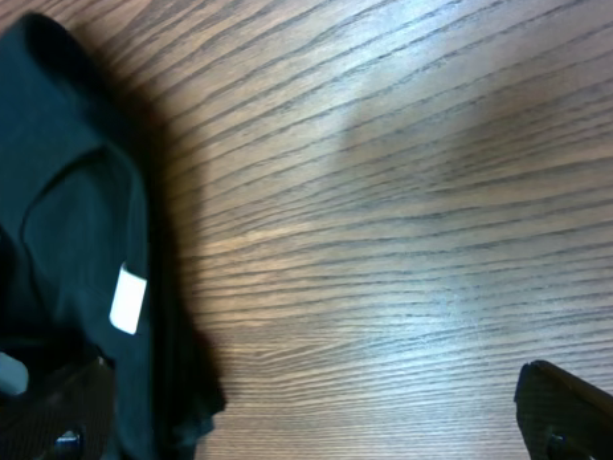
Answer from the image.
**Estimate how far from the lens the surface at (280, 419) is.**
0.275 m

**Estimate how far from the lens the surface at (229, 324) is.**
0.256 m

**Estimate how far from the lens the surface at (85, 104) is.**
0.186 m

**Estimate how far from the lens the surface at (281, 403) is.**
0.269 m

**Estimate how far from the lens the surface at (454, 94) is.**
0.169 m

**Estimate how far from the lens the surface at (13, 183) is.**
0.213 m

